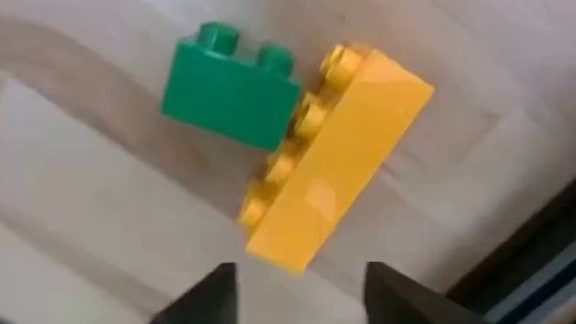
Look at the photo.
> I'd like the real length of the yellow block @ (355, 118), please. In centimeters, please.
Around 6.7 cm, longest side.
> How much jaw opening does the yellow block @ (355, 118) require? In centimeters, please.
roughly 2.5 cm
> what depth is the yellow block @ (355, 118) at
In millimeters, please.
It's 112 mm away.
